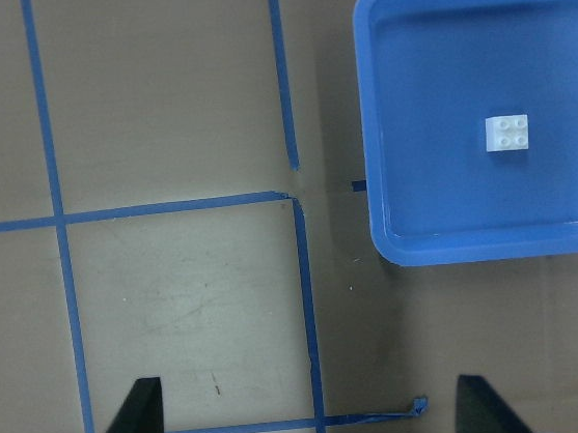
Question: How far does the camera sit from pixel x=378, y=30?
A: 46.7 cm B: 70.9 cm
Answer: A

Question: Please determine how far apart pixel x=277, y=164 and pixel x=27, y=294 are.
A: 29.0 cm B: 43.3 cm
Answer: A

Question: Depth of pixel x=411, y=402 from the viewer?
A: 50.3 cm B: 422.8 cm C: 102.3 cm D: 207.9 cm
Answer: A

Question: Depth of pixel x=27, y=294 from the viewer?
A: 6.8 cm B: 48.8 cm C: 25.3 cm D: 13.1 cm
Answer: B

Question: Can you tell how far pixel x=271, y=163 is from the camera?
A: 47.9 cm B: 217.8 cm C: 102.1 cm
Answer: A

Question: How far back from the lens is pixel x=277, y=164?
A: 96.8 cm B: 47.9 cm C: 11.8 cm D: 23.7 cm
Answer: B

